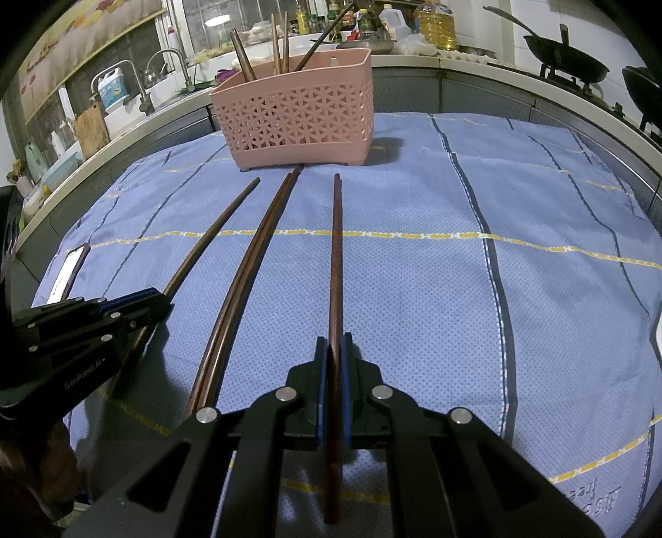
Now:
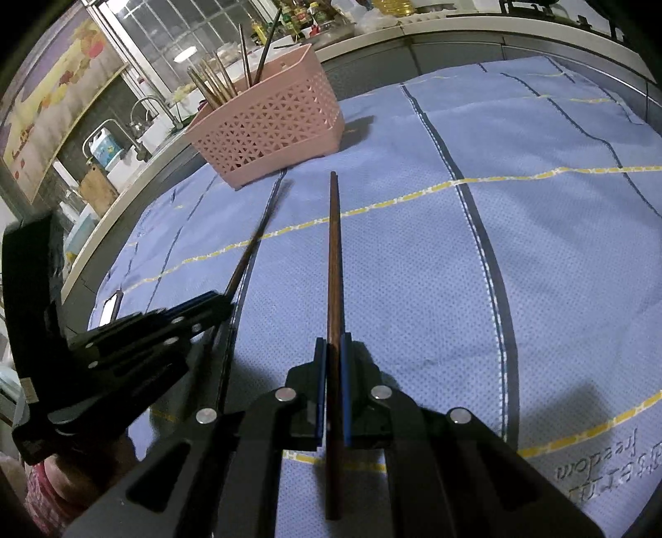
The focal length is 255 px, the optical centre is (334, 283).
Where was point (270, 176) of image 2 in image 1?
[283, 167]
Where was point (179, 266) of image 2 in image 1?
[162, 236]
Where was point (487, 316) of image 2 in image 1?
[496, 369]
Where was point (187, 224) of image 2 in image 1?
[179, 191]
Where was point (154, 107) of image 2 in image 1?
[172, 62]
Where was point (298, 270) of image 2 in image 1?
[310, 280]
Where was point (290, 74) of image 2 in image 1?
[346, 72]
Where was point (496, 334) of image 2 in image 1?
[502, 387]
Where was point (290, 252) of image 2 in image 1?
[301, 258]
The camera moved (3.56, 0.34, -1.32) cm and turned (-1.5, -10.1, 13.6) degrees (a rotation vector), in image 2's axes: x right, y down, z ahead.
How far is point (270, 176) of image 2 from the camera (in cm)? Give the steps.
Match in image 1: (283, 167)
Lens distortion: too large to triangulate
Depth: about 26.7 cm
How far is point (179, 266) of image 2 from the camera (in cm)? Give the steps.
Match in image 1: (162, 236)
Lens distortion: too large to triangulate
Depth: about 25.0 cm
